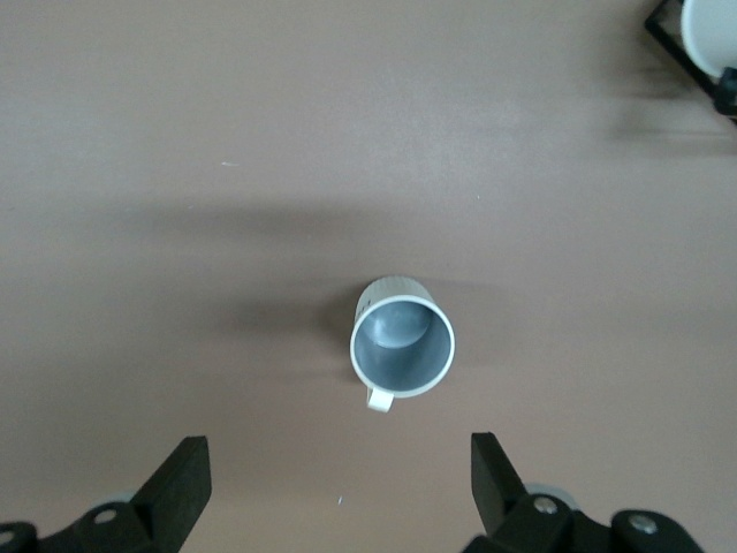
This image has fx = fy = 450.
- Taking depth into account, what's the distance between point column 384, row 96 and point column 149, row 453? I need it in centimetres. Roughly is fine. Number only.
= 44
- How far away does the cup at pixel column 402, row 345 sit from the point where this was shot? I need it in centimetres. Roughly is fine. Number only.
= 44
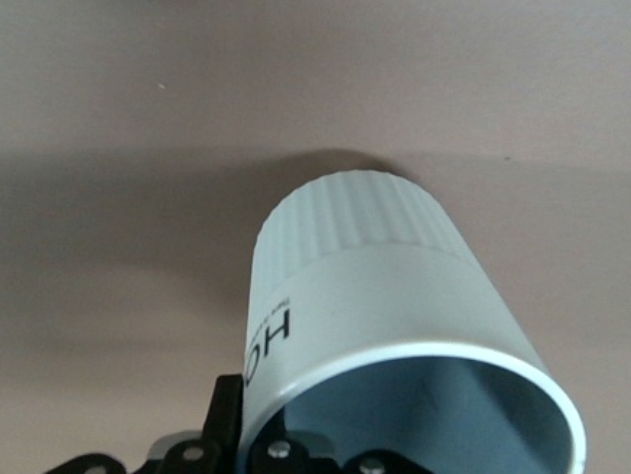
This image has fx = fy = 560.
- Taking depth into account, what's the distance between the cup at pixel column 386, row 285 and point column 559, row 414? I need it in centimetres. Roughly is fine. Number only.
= 5
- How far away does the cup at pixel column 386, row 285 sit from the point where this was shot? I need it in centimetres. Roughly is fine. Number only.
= 14
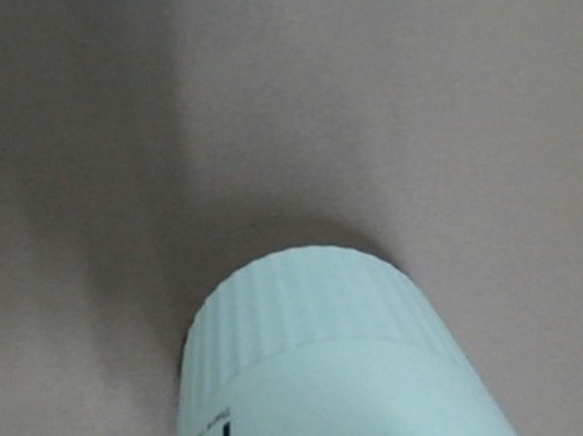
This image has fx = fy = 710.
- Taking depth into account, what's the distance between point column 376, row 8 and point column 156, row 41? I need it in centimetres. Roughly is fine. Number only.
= 6
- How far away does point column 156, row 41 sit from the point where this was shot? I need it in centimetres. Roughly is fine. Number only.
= 19
